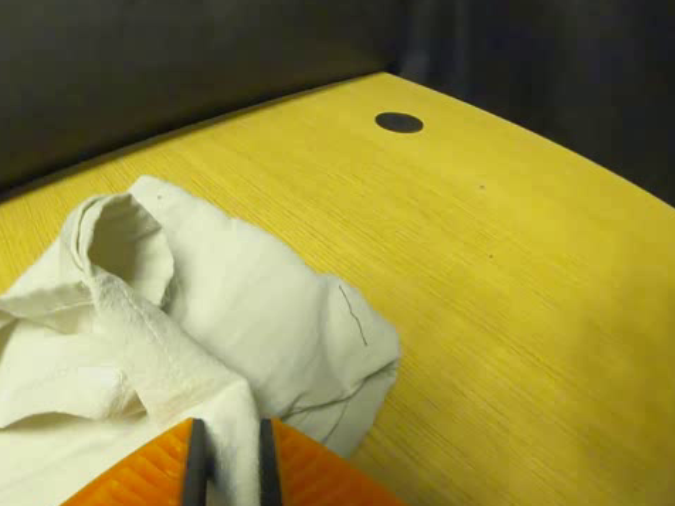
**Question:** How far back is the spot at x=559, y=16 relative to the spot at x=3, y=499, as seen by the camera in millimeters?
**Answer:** ~400 mm.

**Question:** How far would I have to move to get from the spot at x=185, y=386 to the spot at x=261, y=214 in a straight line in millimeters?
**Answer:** ~198 mm.

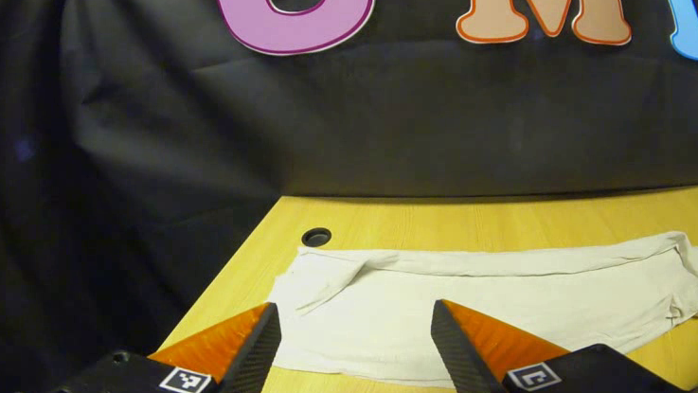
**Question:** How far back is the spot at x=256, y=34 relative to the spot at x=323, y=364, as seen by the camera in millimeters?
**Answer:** ~82 mm.

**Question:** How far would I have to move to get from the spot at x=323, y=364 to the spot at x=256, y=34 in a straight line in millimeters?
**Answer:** ~531 mm.

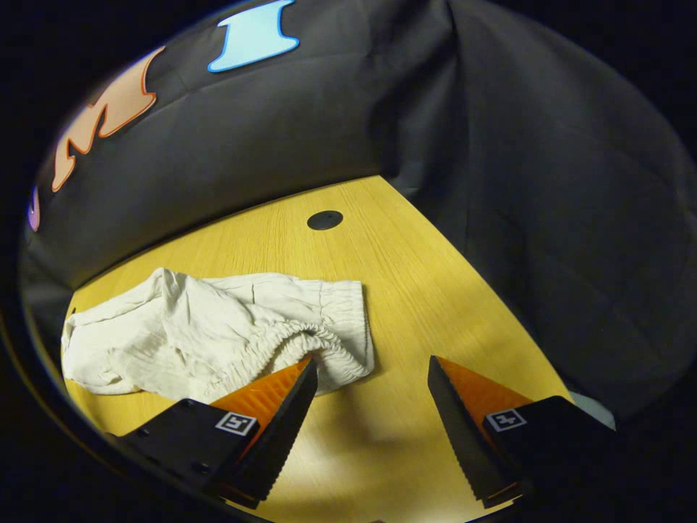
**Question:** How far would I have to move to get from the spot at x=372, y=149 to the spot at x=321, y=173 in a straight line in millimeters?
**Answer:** ~114 mm.

